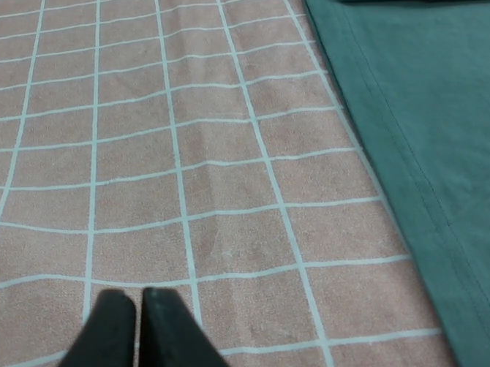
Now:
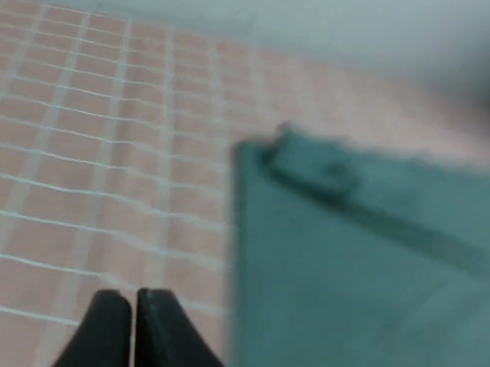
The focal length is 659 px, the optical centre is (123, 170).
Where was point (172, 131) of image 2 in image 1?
[222, 4]
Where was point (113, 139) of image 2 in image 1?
[166, 33]
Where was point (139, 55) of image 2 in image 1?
out of view
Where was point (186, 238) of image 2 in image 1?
[277, 101]
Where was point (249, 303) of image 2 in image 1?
[365, 141]
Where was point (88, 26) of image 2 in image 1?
out of view
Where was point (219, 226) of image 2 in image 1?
[306, 77]
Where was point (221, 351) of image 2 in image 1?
[351, 197]
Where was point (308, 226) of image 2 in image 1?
[402, 41]
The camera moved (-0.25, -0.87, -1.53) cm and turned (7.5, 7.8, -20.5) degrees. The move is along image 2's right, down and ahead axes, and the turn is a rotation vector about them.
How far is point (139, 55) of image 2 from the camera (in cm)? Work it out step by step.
In image 1: out of view, so can't triangulate
Depth ≈ 66.3 cm
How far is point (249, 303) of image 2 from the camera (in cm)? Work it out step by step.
In image 1: (365, 141)
Lens distortion: small
Corrected for the turn = (365, 141) rotated by (-7.5, -7.8, 20.5) degrees = (251, 294)
Disparity in y = 294 - 303 = -9 px, too small to triangulate
Depth ≈ 38.6 cm
